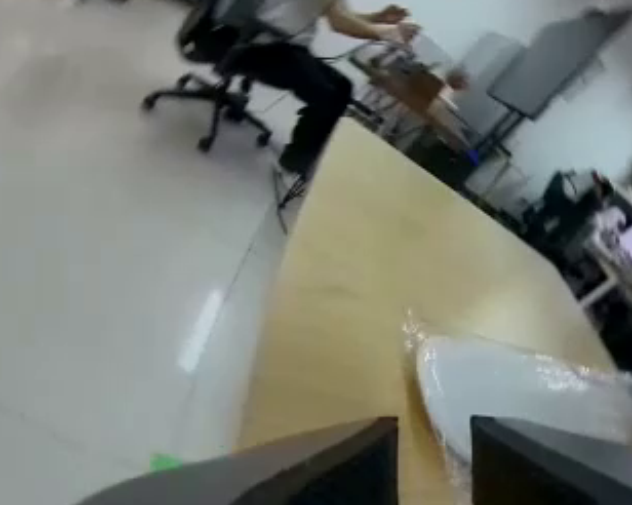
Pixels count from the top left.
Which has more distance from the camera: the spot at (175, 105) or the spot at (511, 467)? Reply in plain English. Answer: The spot at (175, 105) is further away.
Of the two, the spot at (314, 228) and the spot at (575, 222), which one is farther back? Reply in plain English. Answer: The spot at (575, 222).
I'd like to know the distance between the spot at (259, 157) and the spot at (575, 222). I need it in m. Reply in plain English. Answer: Best guess: 2.375 m.
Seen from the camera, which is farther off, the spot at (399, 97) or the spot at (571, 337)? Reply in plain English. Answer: The spot at (399, 97) is farther.
